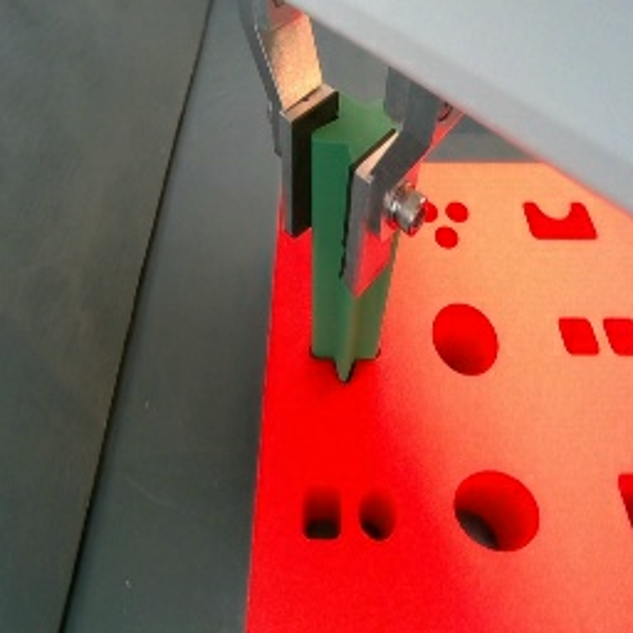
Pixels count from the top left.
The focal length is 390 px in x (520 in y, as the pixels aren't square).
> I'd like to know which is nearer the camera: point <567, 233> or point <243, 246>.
Point <567, 233>
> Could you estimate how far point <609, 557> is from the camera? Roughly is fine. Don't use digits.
One hundred sixty-seven millimetres
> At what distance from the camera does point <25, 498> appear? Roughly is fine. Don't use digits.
Two hundred eight millimetres
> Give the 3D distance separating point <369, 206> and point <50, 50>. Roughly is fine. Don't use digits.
Three hundred thirteen millimetres
